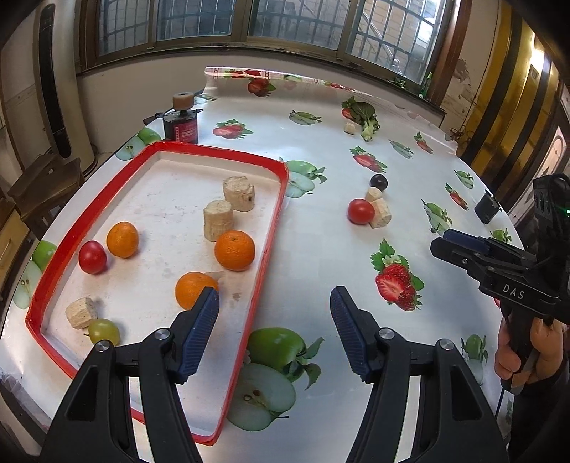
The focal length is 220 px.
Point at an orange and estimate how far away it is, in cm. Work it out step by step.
Position in the image: (234, 249)
Endpoints: (221, 236), (249, 264)
Span in pixels = sqrt((249 - 221)^2 + (264 - 236)^2) = 40 px
Real span ≈ 3.4 cm
Distance = focal length * real span / span in pixels = 220 * 3.4 / 40 = 18.7 cm
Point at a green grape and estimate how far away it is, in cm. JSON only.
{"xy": [102, 328], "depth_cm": 11.9}
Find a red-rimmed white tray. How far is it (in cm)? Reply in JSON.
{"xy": [161, 192], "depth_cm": 24.7}
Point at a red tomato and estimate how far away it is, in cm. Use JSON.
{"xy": [92, 253], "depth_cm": 15.3}
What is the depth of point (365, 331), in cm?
7.7
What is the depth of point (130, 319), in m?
0.149
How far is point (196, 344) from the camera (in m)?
0.079
